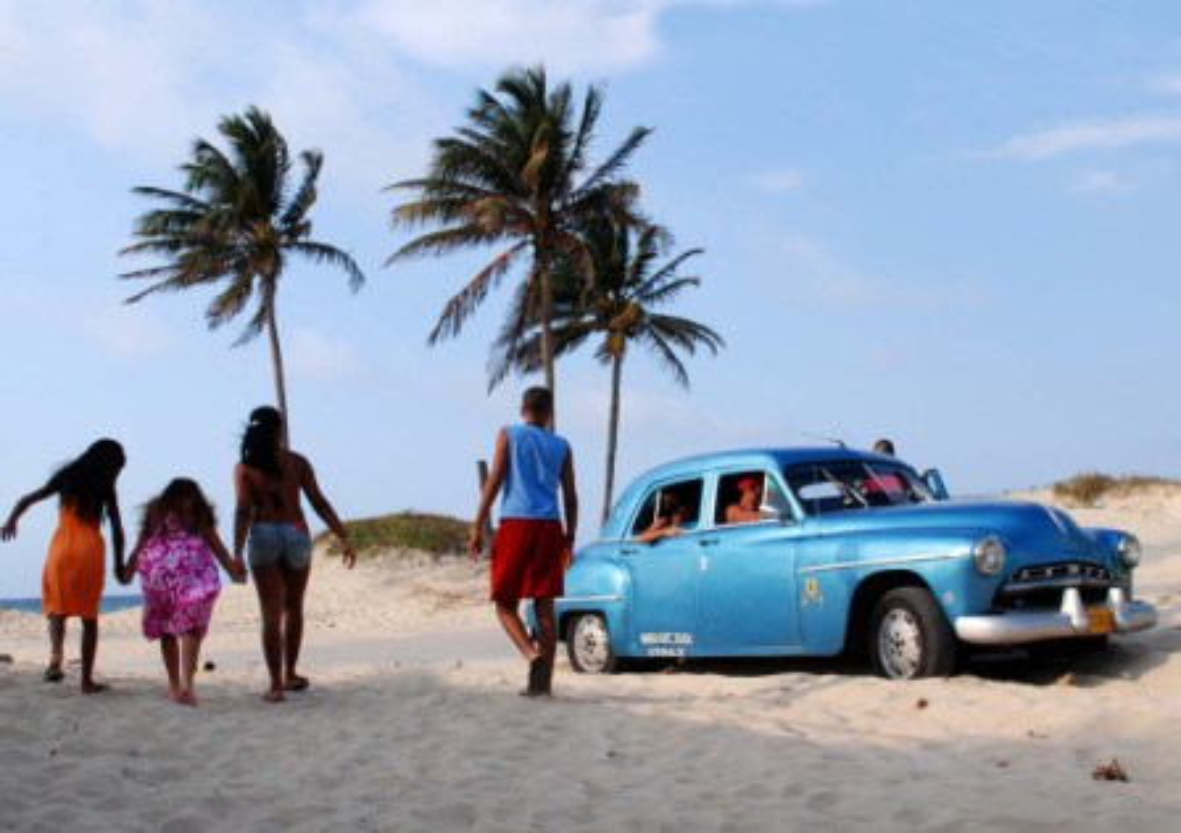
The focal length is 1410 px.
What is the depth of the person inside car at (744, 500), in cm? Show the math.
Opposite edges: (743, 477), (743, 523)
Actual span ≈ 33.3 cm
Span in the image = 523 - 477 = 46 px
Depth = focal length × actual span / span in the image = 1410 × 33.3 / 46 = 1020.7 cm
